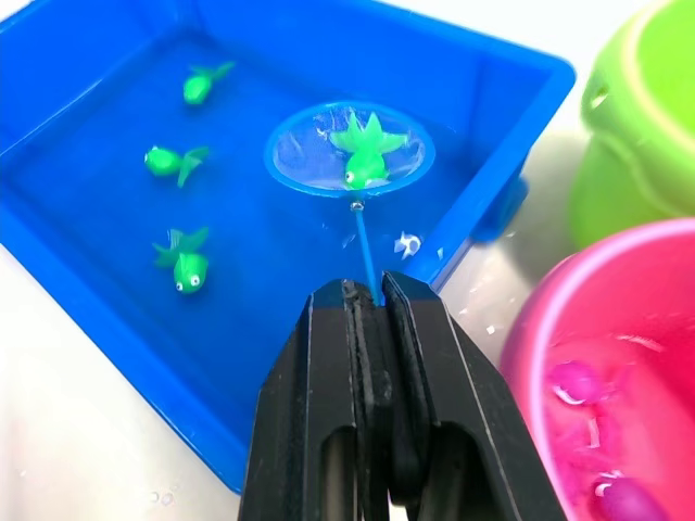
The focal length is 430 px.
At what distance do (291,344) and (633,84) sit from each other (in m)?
0.15

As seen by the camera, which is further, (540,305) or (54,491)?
(54,491)

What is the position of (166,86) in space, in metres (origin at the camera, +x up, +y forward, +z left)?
(0.117, 0.289, 0.124)

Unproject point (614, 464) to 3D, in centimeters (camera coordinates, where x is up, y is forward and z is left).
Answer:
(-8.1, 16.4, -10.4)

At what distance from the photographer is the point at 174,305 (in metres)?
0.21

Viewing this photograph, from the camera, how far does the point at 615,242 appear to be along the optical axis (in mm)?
122

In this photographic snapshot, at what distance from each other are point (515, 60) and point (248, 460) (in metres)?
0.19

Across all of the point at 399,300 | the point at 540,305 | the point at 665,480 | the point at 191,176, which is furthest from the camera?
the point at 191,176

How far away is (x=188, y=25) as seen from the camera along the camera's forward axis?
1.006ft

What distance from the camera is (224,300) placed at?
0.690 ft

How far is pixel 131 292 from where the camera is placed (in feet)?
0.71

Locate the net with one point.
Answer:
(350, 148)

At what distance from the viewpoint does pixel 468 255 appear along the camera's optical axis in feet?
0.74

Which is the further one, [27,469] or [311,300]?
[27,469]

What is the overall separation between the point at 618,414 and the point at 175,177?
25.2 cm

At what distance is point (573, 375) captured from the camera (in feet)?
0.57

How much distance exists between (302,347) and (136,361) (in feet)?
0.31

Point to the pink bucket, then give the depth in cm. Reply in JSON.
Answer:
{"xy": [608, 370], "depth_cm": 17.7}

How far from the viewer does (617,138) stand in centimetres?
14.9
